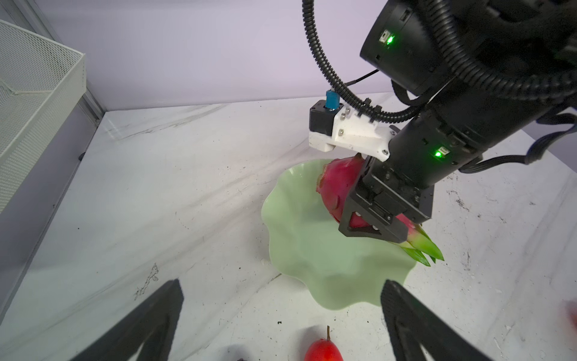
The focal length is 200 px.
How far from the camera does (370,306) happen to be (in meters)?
0.296

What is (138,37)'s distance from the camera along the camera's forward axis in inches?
17.60

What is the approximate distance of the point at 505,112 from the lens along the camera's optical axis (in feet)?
0.432

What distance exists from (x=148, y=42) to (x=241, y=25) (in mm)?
214

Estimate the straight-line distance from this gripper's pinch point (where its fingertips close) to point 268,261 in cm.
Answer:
24.4

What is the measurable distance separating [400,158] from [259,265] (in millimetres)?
246

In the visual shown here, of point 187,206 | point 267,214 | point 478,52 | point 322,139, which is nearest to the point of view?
point 478,52

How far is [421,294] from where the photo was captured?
308mm

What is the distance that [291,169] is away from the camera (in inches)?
13.93

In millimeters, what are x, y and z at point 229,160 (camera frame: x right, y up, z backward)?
(-119, 35, -443)

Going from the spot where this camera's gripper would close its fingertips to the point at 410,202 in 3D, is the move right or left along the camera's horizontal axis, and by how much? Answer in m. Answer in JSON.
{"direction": "right", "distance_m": 0.115}

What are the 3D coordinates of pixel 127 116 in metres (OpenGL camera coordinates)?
(-0.391, 0.144, -0.509)

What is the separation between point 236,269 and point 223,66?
458 mm

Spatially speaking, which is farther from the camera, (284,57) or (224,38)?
(284,57)

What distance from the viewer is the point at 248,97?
0.593 meters

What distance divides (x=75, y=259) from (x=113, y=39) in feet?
1.388

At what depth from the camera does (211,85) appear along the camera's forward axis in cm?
54.8

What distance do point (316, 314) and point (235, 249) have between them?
0.152 metres

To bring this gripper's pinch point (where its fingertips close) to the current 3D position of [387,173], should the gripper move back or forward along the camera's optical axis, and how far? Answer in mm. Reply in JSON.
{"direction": "forward", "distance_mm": 99}

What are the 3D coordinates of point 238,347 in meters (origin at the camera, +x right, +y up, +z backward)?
(-0.058, -0.205, -0.261)

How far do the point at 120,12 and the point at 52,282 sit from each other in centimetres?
47.4

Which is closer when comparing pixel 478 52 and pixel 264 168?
pixel 478 52

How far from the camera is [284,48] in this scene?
519 millimetres

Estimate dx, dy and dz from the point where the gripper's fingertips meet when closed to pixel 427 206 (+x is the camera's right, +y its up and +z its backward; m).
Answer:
(0.133, 0.026, -0.092)

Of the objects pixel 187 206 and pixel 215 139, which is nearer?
pixel 187 206

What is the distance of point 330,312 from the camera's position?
28.9 centimetres

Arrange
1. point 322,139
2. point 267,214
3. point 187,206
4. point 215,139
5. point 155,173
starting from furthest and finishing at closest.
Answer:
point 215,139
point 155,173
point 187,206
point 267,214
point 322,139
